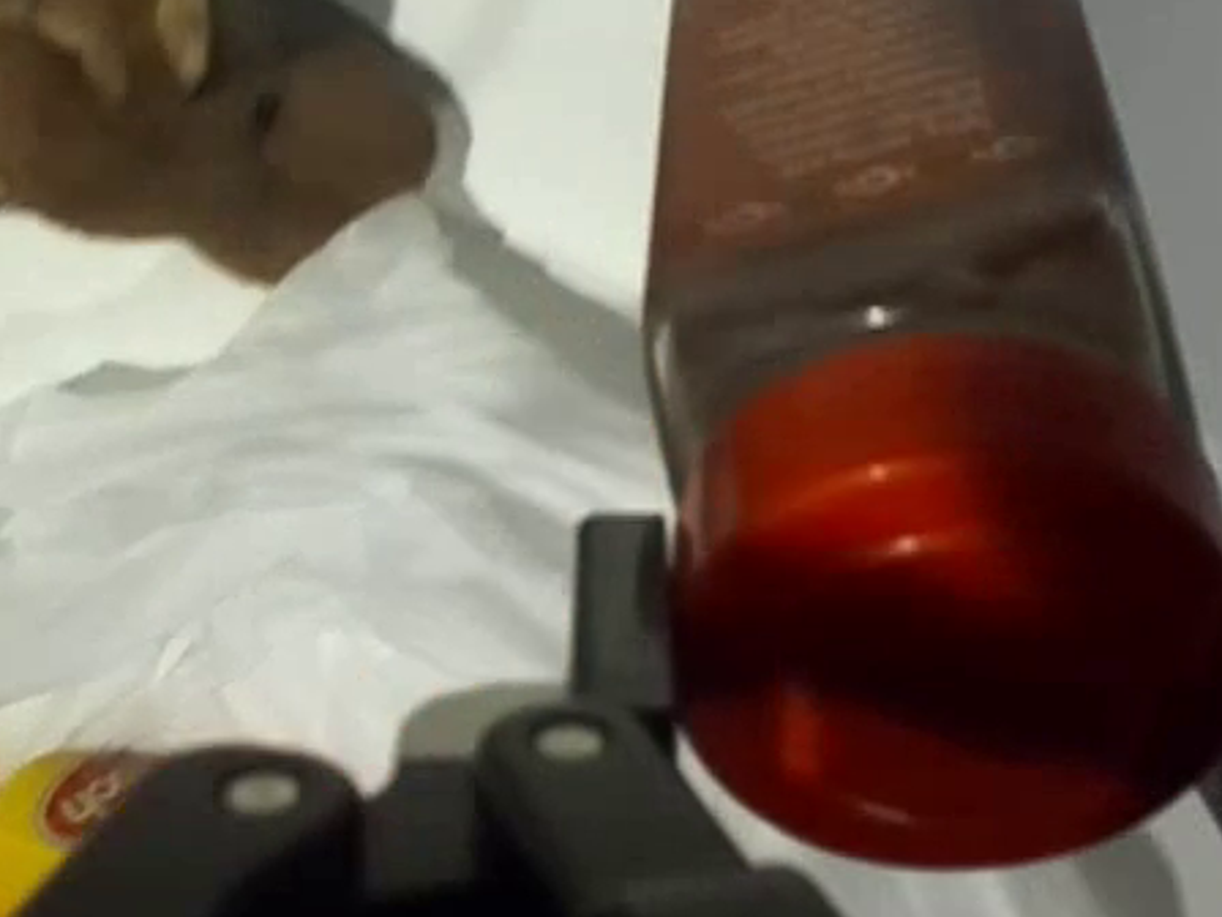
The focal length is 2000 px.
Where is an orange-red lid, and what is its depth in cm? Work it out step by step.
Pixel: (956, 582)
Edge pixels: (961, 337), (961, 863)
Size in the image = 863 - 337 = 526 px
Real size ≈ 4.3 cm
Distance from the camera = focal length · real size / size in the image = 2000 · 4.3 / 526 = 16.3 cm
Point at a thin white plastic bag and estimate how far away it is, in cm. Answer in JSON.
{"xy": [227, 549], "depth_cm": 37.2}
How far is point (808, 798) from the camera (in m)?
0.16
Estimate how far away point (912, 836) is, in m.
0.16
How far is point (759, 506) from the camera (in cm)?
15.5
